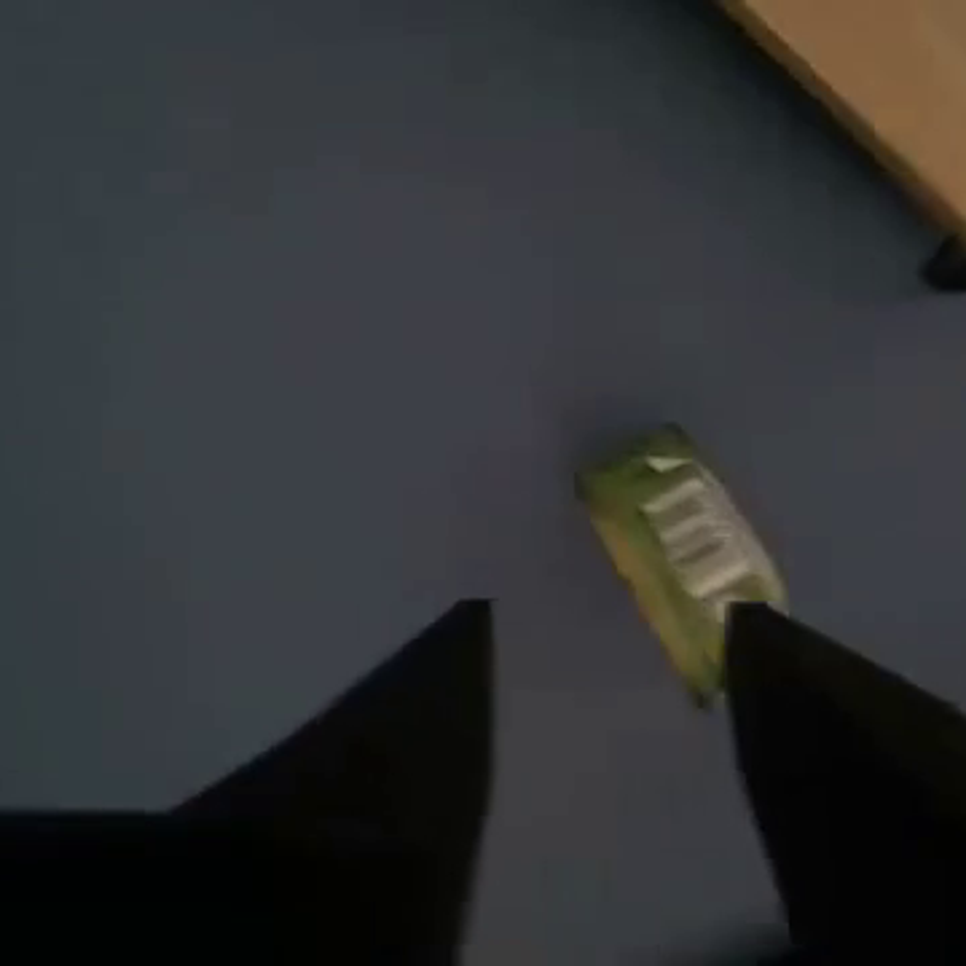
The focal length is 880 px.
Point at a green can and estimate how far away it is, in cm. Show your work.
Pixel: (674, 559)
Opposite edges: (632, 594), (749, 524)
Apparent size = sqrt((749 - 632)^2 + (594 - 524)^2) = 136 px
True size ≈ 3.6 cm
Distance = focal length * true size / apparent size = 880 * 3.6 / 136 = 23.3 cm
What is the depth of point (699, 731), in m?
0.311
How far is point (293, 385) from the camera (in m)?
0.290
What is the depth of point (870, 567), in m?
0.304
